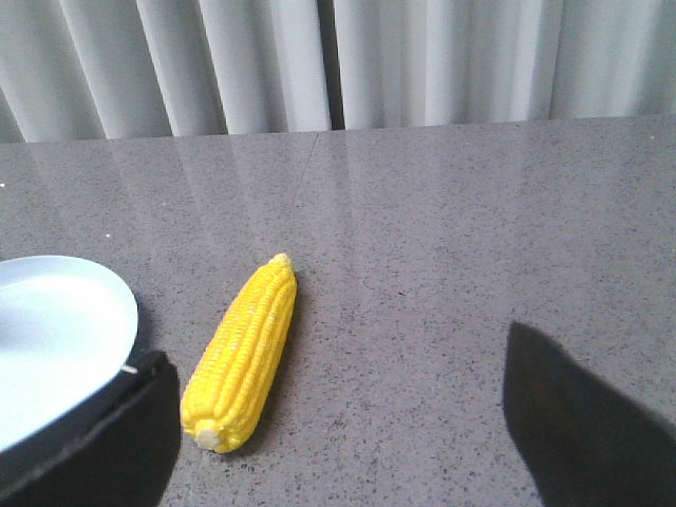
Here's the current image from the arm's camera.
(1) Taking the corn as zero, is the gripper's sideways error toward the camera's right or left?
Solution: right
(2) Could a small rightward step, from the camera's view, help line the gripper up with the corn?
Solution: no
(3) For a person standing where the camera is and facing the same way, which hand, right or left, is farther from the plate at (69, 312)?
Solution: right
